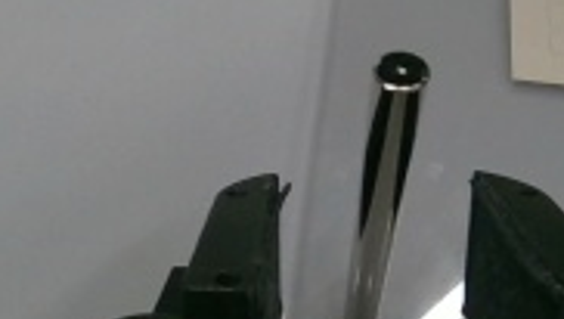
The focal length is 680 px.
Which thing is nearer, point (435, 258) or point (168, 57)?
point (435, 258)

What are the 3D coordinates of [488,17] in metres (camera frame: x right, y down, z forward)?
(0.055, -0.038, 0.179)

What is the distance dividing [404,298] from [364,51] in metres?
0.070

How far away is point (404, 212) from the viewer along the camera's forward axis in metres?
0.143

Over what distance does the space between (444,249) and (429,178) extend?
1.8 centimetres

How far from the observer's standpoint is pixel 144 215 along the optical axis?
14.6cm

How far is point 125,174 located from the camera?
0.153 m

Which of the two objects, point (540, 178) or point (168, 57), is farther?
point (168, 57)

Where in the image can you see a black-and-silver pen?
[385, 193]

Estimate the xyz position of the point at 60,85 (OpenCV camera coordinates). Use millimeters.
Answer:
(-55, -18, 171)

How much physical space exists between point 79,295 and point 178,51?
2.79 inches

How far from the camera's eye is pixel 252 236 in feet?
0.273

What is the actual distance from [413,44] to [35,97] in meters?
0.096

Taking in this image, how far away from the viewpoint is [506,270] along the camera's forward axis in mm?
82

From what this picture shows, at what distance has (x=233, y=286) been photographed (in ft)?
0.242

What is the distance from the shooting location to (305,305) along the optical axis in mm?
131

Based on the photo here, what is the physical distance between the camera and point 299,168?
0.498 ft

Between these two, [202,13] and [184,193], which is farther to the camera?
[202,13]
